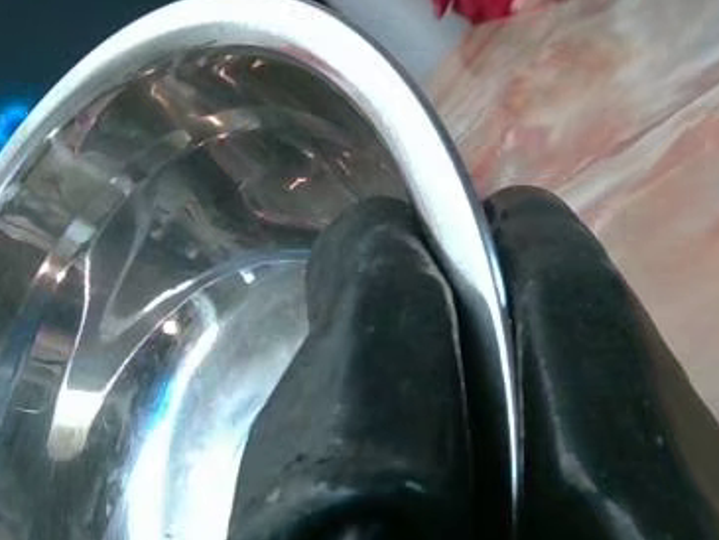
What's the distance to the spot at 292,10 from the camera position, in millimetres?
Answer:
105 millimetres from the camera.
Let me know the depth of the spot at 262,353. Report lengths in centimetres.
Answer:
About 15.8 centimetres from the camera.
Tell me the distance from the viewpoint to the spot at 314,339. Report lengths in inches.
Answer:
2.6 inches from the camera.
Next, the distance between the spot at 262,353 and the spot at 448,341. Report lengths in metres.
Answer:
I get 0.100 metres.
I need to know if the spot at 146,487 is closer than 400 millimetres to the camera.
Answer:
Yes.
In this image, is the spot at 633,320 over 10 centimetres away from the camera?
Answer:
No.
